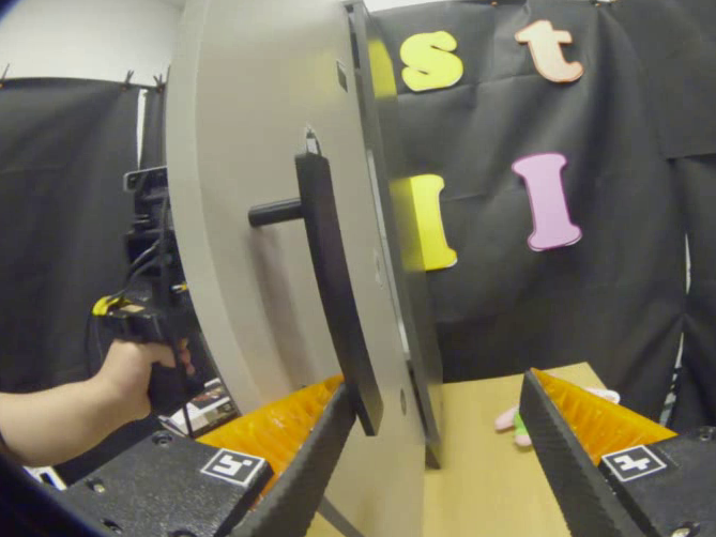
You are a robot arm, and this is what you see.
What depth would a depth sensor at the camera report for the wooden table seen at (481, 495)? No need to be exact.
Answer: 410 mm
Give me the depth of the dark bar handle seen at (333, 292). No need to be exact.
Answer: 130 mm
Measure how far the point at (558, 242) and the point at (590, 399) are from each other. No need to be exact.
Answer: 878 mm
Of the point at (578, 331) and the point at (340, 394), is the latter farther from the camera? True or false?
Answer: False
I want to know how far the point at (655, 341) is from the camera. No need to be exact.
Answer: 764 mm
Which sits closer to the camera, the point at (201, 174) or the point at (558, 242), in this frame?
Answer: The point at (201, 174)
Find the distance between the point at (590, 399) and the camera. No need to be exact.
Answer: 100 mm
